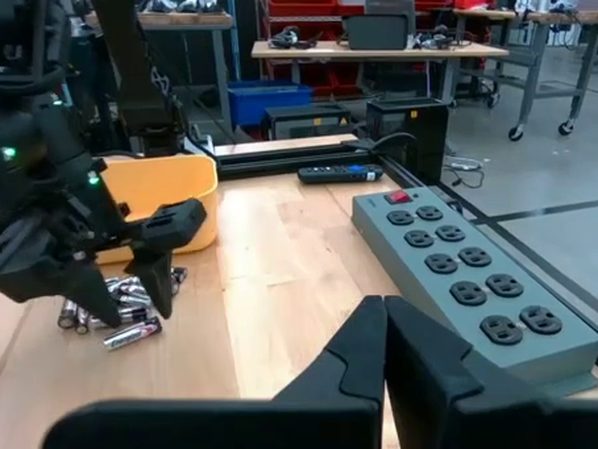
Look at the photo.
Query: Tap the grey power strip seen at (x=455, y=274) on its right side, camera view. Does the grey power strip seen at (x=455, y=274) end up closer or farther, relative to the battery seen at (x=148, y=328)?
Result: closer
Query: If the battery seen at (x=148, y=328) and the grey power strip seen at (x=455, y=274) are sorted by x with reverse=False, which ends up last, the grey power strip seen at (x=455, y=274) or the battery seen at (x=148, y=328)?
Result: the grey power strip
